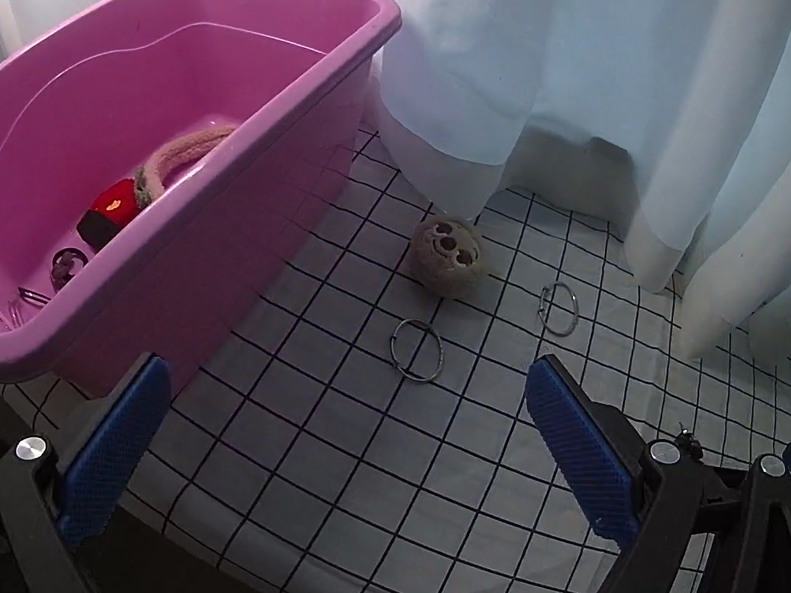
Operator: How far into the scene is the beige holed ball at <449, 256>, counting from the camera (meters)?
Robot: It's 0.345 meters away.
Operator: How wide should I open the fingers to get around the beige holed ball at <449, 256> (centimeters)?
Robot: 6.8 centimeters or so.
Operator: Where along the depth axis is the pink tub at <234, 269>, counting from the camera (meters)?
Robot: It's roughly 0.285 meters from the lens.
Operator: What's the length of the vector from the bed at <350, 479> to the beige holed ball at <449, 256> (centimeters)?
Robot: Approximately 18.5 centimeters.
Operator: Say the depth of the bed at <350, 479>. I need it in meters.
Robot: Its depth is about 0.273 meters.
